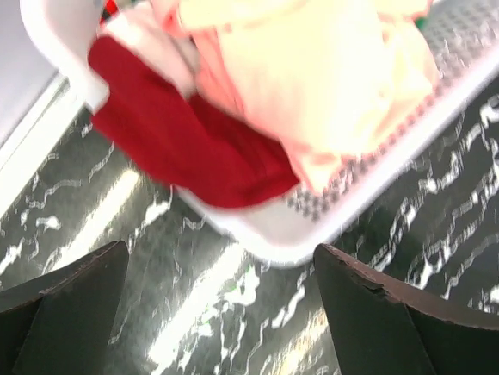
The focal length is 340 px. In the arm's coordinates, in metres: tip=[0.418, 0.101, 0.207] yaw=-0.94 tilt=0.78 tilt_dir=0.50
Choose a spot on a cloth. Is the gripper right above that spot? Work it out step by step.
Cloth: pixel (187, 144)
Spot straight below the gripper: (197, 211)
Error right in the image ≈ -0.013 m
Error up in the image ≈ 0.054 m
Image right, in the arm's axes = (cos(yaw), sin(yaw)) = (cos(-0.94), sin(-0.94)) = (0.590, -0.808)
Image up, in the arm's axes = (-sin(yaw), cos(yaw)) = (0.808, 0.590)
Move = error right · image right + error up · image up = -0.013 · (0.590, -0.808) + 0.054 · (0.808, 0.590) = (0.036, 0.042) m
New position = tip + move = (0.418, 0.101) + (0.036, 0.042) = (0.454, 0.143) m
Distance to move = √(0.036² + 0.042²) = 0.055 m
Lined up (within 0.02 m)? 0.055 ≥ 0.02, so no
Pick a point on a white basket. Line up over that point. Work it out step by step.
White basket: pixel (281, 230)
Spot straight below the gripper: (197, 211)
Error right in the image ≈ 0.060 m
Error up in the image ≈ -0.006 m
Image right, in the arm's axes = (cos(yaw), sin(yaw)) = (cos(-0.94), sin(-0.94)) = (0.590, -0.808)
Image up, in the arm's axes = (-sin(yaw), cos(yaw)) = (0.808, 0.590)
Move = error right · image right + error up · image up = 0.060 · (0.590, -0.808) + (-0.006) · (0.808, 0.590) = (0.031, -0.052) m
New position = tip + move = (0.418, 0.101) + (0.031, -0.052) = (0.449, 0.049) m
Distance to move = √(0.031² + (-0.052)²) = 0.061 m
Lined up before moving (within 0.02 m)? 0.061 ≥ 0.02, so no
